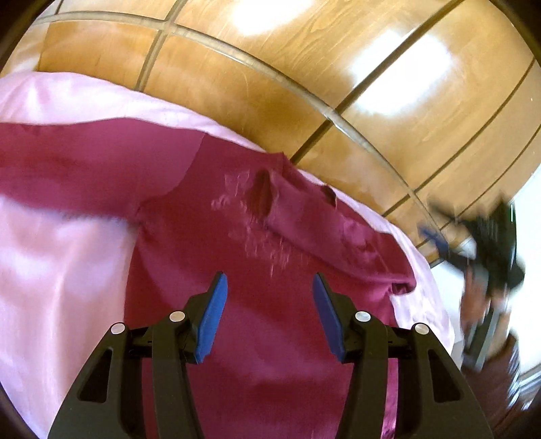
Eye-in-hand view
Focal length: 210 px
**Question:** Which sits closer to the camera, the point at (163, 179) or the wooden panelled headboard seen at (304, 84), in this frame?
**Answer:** Looks like the point at (163, 179).

